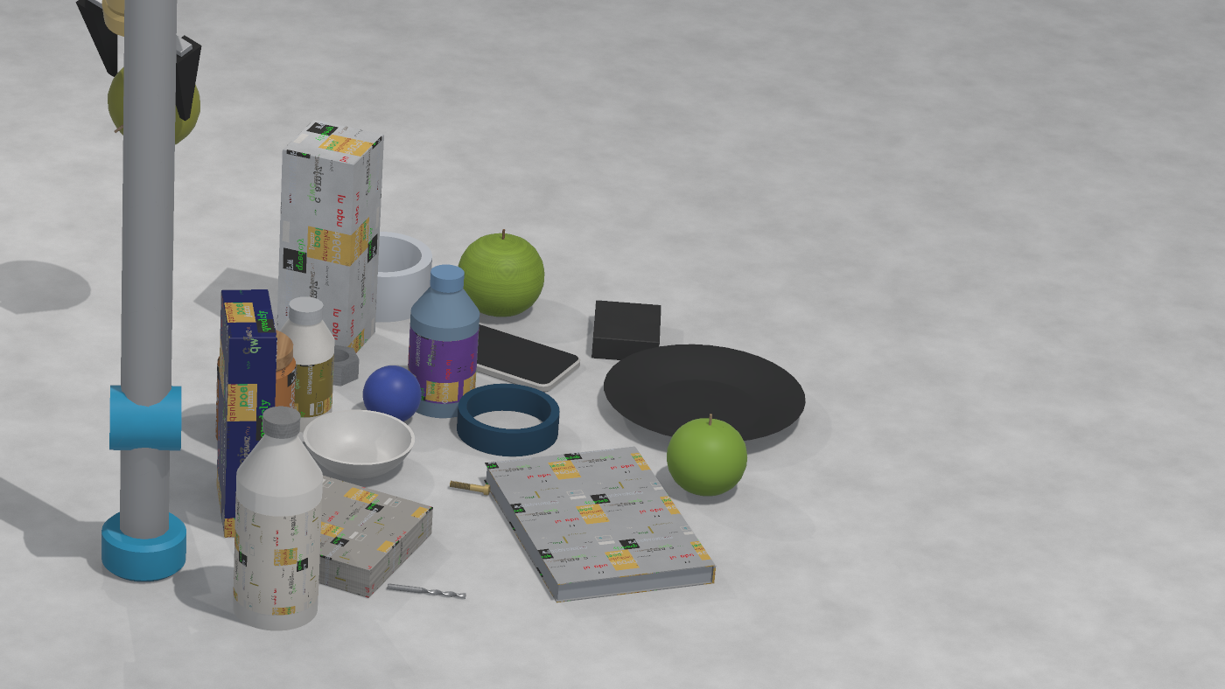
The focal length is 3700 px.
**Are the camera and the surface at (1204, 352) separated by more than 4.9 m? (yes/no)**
no

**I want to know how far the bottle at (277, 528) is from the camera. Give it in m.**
Somewhere near 2.96 m.

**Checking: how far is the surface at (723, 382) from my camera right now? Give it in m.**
It's 3.42 m away.

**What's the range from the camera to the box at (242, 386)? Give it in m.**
That's 3.06 m.

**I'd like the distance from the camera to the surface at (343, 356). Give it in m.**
That's 3.40 m.

